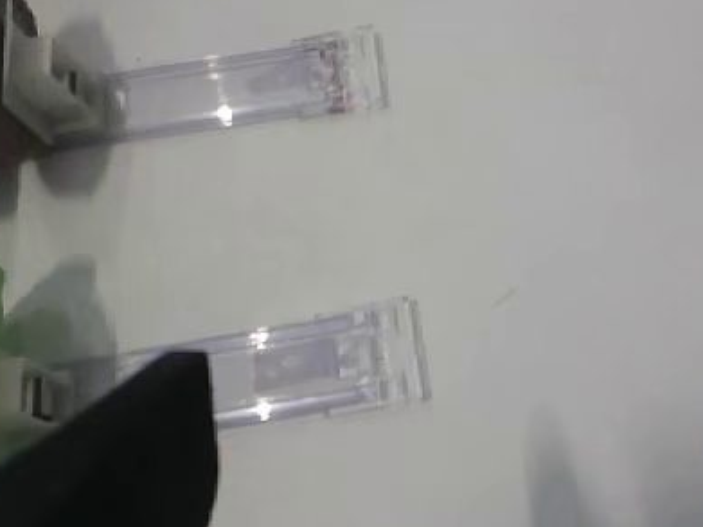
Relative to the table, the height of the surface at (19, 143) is 2.9 centimetres.
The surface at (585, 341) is 0.0 centimetres above the table.
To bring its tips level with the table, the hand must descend 19.0 centimetres.
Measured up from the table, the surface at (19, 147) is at 2.9 centimetres.
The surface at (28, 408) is 3.2 centimetres above the table.
